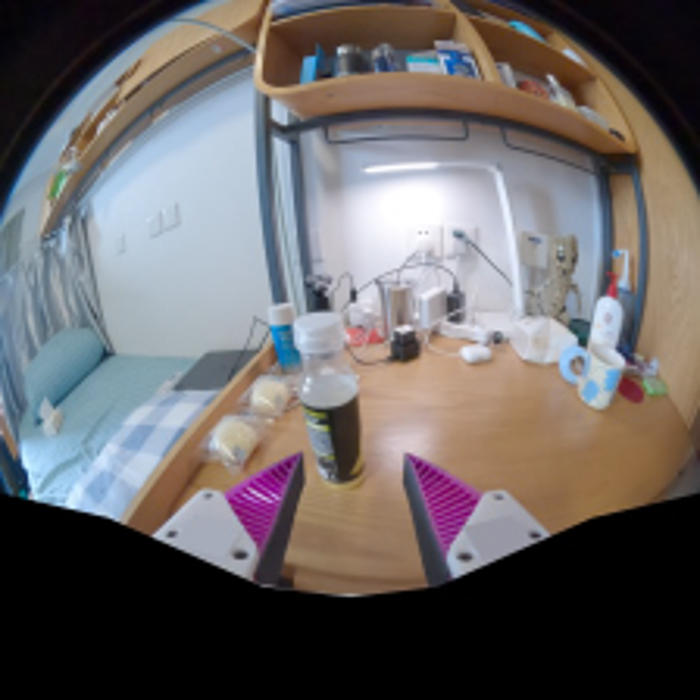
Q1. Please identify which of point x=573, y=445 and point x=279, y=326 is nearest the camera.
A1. point x=573, y=445

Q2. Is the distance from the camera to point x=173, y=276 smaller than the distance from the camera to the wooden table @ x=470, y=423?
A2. No.

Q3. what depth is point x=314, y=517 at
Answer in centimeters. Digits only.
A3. 32.8

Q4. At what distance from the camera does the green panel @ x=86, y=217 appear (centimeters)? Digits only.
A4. Not in the image.

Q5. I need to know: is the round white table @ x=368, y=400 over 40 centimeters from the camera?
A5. No round white table in view.

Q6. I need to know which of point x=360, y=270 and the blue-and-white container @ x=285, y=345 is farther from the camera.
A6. point x=360, y=270

